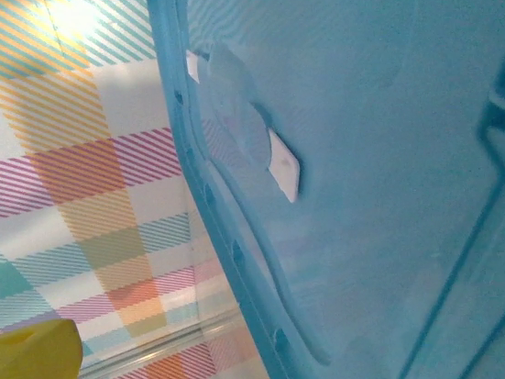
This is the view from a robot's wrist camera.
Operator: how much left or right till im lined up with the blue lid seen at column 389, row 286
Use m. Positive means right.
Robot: 0.045
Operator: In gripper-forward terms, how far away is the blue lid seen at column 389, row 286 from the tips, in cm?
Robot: 2.8
